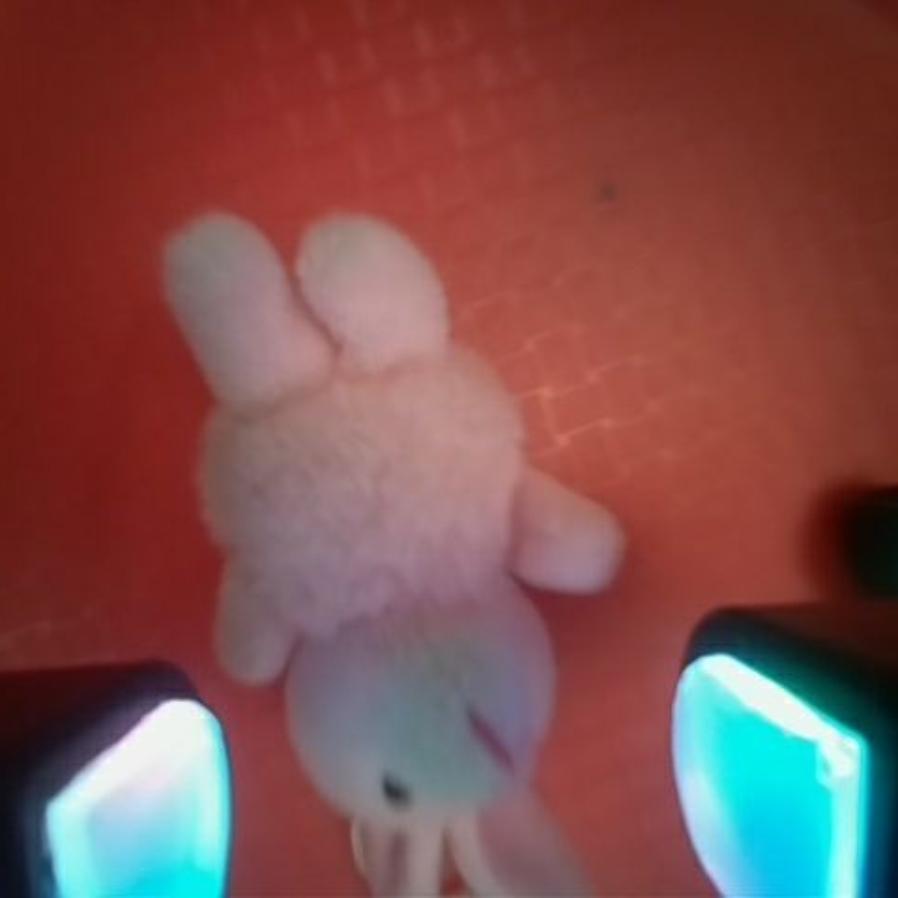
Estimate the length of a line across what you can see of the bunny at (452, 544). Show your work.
Physical size ≈ 4.9 cm
Edges: (222, 577), (615, 522)
Size in pixels = sqrt((615 - 222)^2 + (577 - 522)^2) = 397 px
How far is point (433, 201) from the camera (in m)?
0.097
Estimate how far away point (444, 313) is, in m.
0.073
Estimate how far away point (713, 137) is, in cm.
10.0
